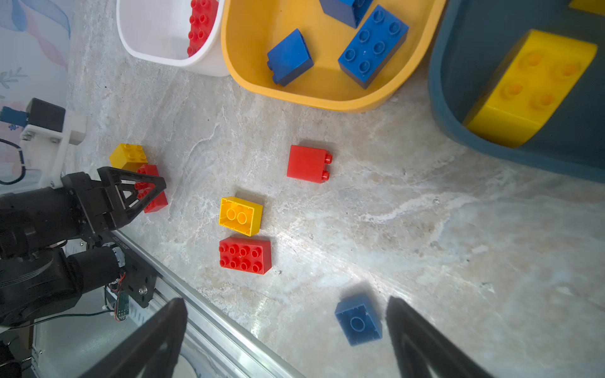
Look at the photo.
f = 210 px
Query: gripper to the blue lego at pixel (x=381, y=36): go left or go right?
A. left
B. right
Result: B
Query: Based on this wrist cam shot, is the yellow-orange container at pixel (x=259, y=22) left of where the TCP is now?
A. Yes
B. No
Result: A
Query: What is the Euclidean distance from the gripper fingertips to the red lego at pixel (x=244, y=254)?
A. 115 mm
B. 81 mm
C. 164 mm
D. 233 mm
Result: C
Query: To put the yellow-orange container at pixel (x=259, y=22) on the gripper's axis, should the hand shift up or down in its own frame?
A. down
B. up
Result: B
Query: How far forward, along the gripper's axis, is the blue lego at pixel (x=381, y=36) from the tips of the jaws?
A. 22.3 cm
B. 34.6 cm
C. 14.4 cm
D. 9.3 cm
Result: C
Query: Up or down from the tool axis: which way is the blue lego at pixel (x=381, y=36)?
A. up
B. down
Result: A
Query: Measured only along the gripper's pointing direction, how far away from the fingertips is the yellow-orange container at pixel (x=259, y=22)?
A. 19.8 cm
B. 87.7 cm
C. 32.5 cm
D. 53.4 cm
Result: A
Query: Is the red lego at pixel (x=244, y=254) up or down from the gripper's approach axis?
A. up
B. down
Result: B
